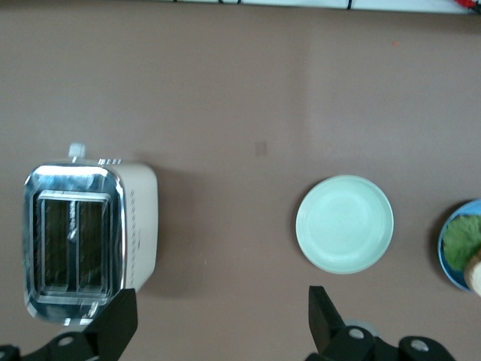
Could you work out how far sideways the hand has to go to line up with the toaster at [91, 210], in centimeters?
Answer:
left by 21.5 cm
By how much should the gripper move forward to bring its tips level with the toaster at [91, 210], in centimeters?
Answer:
around 26.6 cm
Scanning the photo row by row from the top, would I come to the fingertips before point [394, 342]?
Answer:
yes
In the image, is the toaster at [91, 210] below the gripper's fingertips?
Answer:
no
